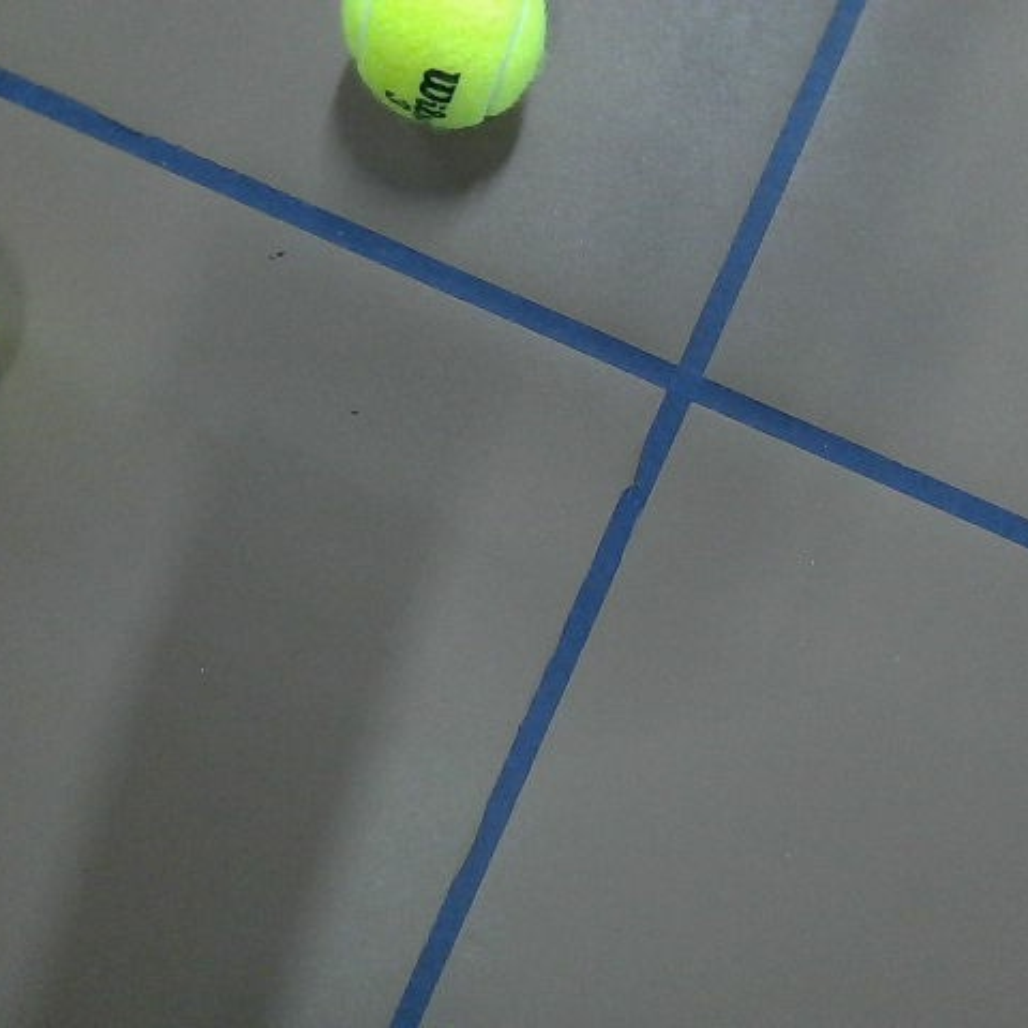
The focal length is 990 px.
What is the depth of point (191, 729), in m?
0.371
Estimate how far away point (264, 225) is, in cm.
37.1
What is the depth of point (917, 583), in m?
0.380
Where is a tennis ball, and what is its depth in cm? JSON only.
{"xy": [450, 63], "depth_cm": 31.7}
